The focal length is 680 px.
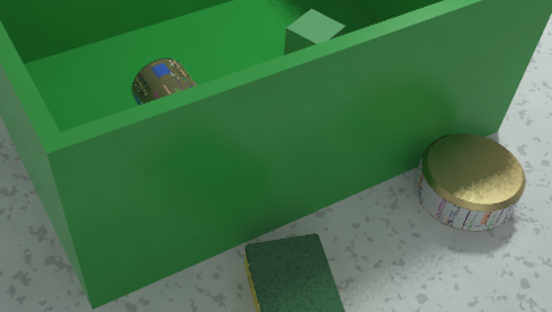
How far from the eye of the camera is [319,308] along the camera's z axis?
18.62 inches

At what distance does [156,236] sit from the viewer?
47.1cm

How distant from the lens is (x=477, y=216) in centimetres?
54.4

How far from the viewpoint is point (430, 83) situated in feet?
1.72

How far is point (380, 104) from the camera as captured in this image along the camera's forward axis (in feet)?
1.67

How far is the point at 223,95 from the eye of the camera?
410mm

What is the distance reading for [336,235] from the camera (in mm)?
551

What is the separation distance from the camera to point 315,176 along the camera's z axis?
52.8 cm
